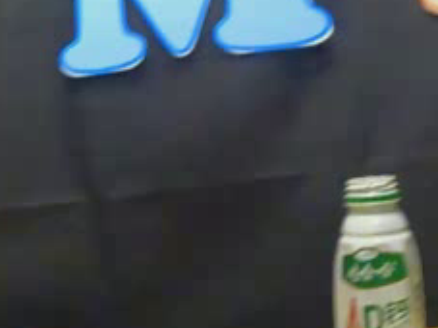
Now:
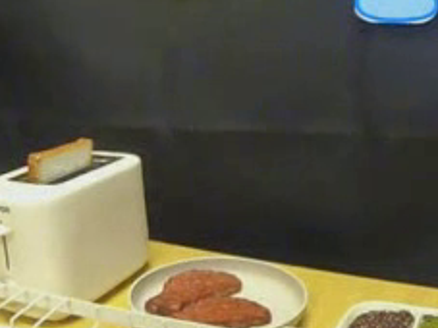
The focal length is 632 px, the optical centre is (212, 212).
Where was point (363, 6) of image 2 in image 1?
[69, 61]
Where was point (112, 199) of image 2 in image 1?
out of view
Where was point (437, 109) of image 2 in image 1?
[155, 155]
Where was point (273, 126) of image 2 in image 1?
out of view
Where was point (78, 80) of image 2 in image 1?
out of view
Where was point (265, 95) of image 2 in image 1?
out of view
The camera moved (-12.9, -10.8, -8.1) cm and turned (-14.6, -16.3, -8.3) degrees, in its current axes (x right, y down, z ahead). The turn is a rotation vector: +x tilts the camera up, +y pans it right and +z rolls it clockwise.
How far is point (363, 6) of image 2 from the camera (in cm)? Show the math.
Match in image 1: (69, 61)
Lens distortion: too large to triangulate
Depth by eye ≈ 78.9 cm
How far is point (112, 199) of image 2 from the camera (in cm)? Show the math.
Match in image 1: out of view, so can't triangulate
Depth by eye ≈ 74.7 cm
